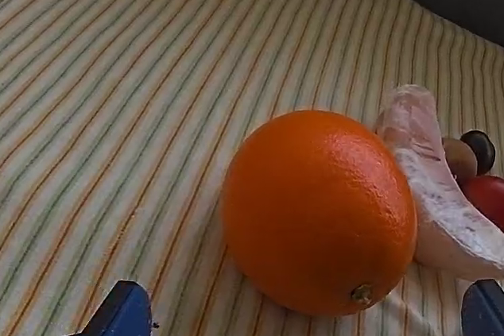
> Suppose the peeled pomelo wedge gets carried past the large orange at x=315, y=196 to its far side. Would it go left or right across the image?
left
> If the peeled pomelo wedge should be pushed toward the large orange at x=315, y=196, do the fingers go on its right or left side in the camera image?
right
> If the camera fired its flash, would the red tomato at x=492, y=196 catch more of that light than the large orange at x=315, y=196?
no
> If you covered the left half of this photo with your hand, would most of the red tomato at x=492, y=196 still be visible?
yes
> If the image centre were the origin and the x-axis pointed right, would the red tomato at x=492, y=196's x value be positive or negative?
positive
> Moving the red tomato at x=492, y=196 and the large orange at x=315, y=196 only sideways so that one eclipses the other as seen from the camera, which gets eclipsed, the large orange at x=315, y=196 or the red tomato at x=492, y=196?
the red tomato
